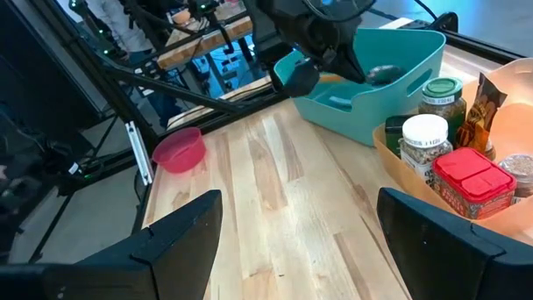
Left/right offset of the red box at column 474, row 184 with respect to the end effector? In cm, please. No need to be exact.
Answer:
Right: 17cm.
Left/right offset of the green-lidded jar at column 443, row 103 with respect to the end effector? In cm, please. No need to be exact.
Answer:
Right: 19cm.
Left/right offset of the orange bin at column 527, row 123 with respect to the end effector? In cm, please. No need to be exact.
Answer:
Right: 34cm.
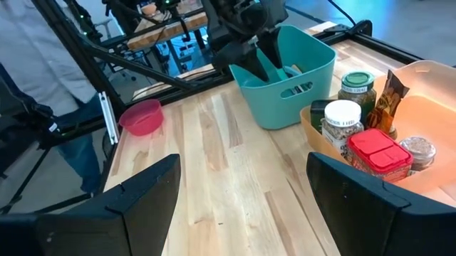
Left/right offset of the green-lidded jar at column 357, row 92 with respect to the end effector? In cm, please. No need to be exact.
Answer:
Right: 19cm.
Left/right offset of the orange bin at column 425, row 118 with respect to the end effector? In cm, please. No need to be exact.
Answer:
Right: 33cm.
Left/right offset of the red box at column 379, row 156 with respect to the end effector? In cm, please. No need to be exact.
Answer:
Right: 17cm.
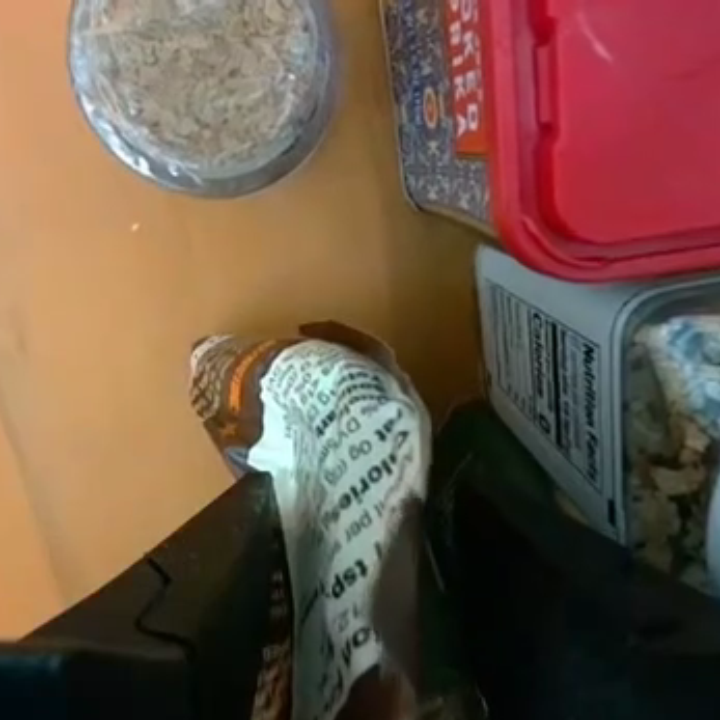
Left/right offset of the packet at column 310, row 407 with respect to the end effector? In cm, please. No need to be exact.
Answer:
Left: 1cm.
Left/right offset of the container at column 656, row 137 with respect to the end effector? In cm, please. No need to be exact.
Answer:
Right: 3cm.
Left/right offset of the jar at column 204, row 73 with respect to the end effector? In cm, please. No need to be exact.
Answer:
Left: 3cm.
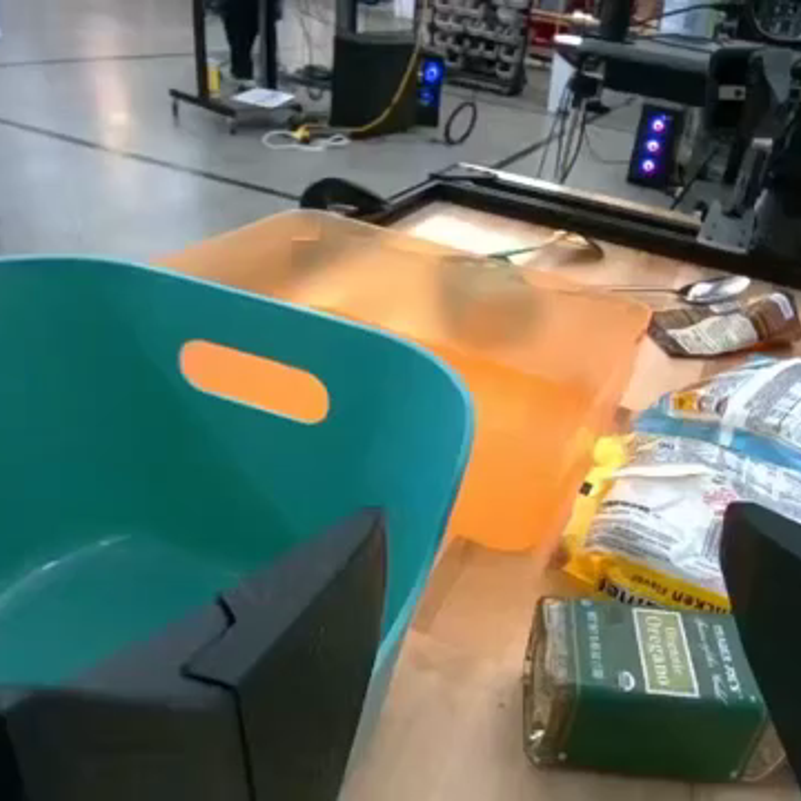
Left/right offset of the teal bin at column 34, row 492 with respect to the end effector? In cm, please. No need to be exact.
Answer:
Left: 18cm.
